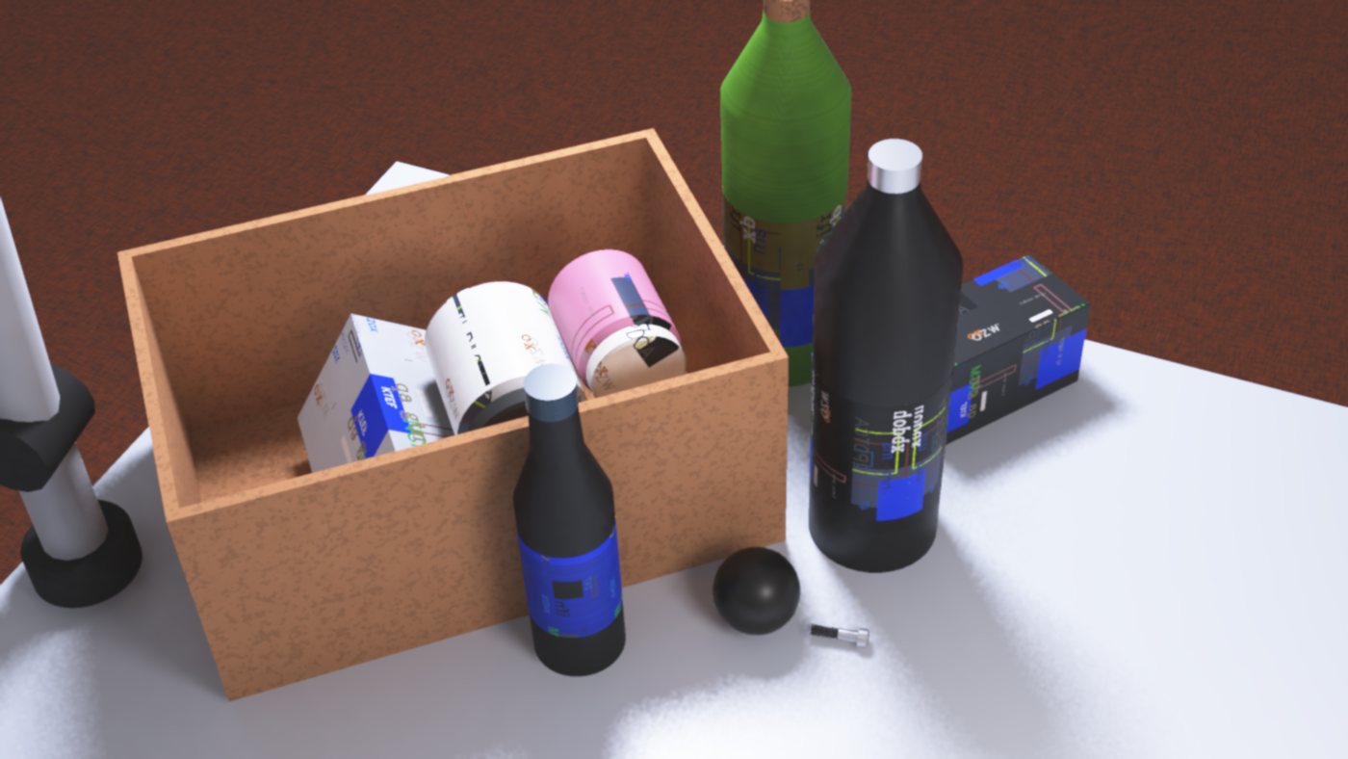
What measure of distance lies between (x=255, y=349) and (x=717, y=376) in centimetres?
37.9

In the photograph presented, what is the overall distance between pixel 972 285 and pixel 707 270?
20.9 centimetres

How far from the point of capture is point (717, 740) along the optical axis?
3.541ft

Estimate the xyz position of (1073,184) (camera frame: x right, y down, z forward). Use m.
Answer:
(0.588, -0.287, 2.586)

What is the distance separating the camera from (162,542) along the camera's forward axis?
3.984ft

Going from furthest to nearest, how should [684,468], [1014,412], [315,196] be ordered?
1. [315,196]
2. [1014,412]
3. [684,468]

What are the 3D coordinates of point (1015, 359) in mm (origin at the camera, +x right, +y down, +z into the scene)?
(241, -14, 1237)

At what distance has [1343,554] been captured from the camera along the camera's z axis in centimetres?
116.9

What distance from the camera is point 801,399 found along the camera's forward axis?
1295 millimetres

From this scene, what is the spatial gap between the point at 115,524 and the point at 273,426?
15.1 cm

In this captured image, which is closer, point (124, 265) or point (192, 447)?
point (124, 265)

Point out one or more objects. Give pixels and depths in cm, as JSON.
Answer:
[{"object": "box", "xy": [1013, 343], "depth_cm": 122.3}, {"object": "jar", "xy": [614, 324], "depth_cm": 110.5}]

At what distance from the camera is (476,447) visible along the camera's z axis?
104.0cm

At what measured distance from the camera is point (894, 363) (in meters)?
1.04

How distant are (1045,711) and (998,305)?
304mm

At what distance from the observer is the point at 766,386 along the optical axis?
1.09 meters

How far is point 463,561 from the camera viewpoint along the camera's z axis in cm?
110.1

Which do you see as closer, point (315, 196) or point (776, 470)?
point (776, 470)
